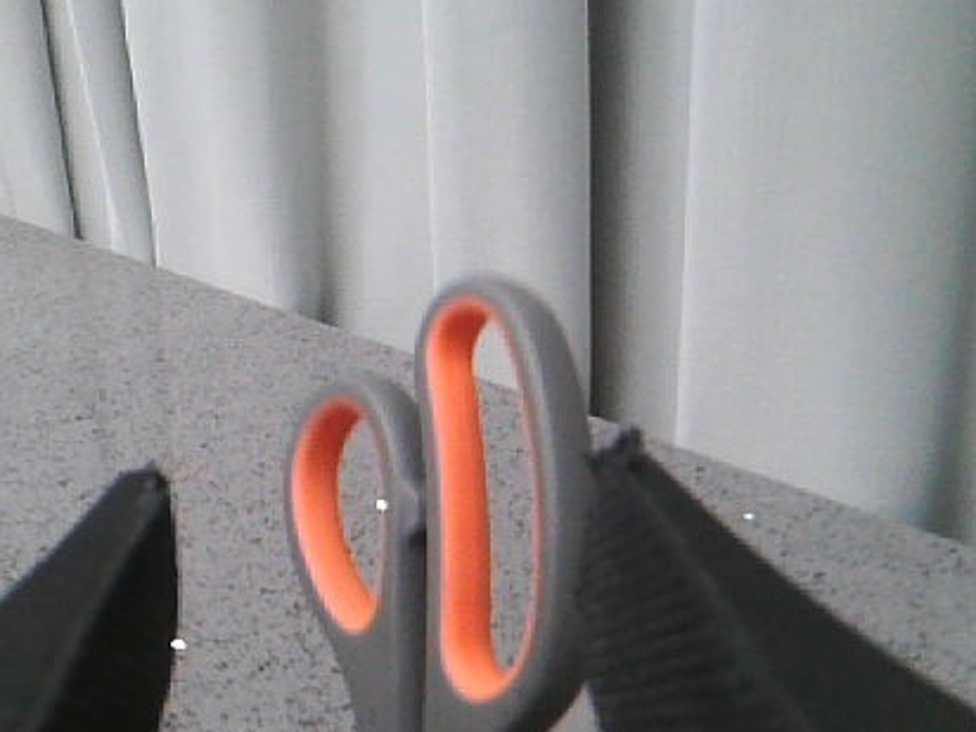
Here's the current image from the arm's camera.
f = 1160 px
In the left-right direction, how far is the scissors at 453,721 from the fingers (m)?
Should be 0.010 m to the right.

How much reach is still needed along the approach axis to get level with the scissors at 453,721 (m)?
Something like 0.043 m.

